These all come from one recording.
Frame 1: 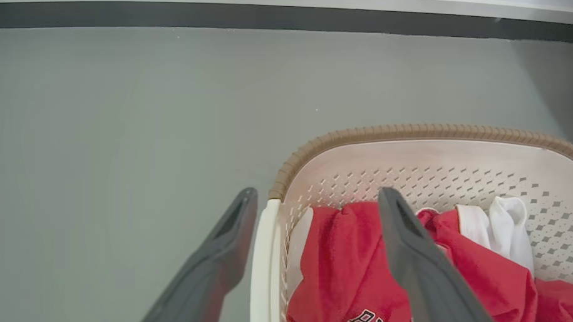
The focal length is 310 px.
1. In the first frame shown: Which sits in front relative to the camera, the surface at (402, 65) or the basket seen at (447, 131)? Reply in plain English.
Between the surface at (402, 65) and the basket seen at (447, 131), the one more in the foreground is the basket seen at (447, 131).
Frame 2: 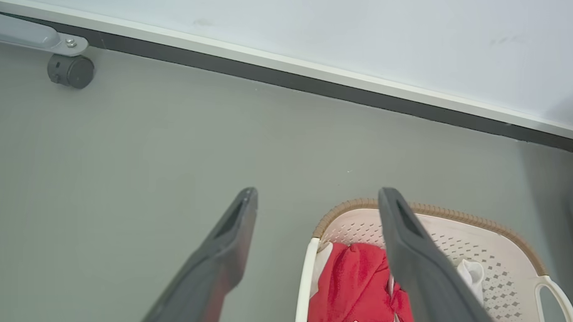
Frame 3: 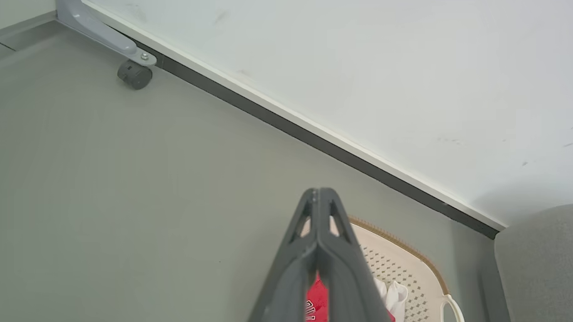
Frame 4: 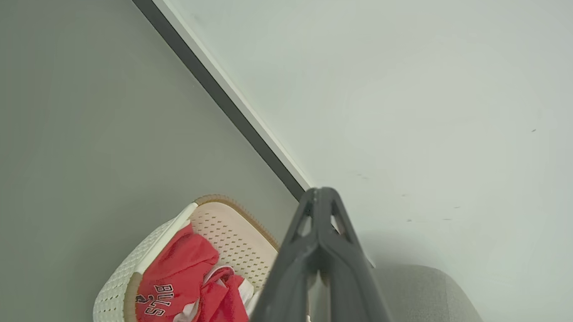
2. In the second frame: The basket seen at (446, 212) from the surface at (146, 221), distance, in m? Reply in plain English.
The Euclidean distance from the basket seen at (446, 212) to the surface at (146, 221) measures 0.397 metres.
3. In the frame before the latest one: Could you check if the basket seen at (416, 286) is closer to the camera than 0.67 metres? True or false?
True
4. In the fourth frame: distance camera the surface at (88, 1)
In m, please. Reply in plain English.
The surface at (88, 1) appears at a camera distance of 0.569 metres.
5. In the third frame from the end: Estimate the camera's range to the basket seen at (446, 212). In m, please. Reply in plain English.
The depth of the basket seen at (446, 212) is 0.346 metres.
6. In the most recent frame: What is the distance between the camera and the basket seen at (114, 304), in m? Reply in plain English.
The z-distance from the camera to the basket seen at (114, 304) is 0.361 metres.
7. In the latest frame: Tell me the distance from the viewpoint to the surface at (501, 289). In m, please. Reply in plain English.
Along the camera's viewing axis, the surface at (501, 289) is 0.856 metres out.
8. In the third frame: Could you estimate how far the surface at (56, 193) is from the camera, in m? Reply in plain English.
From the lens, the surface at (56, 193) is about 0.482 metres away.
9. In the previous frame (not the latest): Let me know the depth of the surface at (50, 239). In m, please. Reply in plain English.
The surface at (50, 239) is at a depth of 0.438 metres.
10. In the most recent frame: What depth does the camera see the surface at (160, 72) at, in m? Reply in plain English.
From the lens, the surface at (160, 72) is about 0.639 metres away.
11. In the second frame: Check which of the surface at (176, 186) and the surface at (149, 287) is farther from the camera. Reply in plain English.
Of the surface at (176, 186) and the surface at (149, 287), the camera is farther from the surface at (176, 186).
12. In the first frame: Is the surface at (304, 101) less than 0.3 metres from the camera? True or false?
False
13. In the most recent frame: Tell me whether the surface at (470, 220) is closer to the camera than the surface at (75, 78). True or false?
False
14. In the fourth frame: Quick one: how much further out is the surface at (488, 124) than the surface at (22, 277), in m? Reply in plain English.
The extra depth of the surface at (488, 124) over the surface at (22, 277) is 0.237 metres.
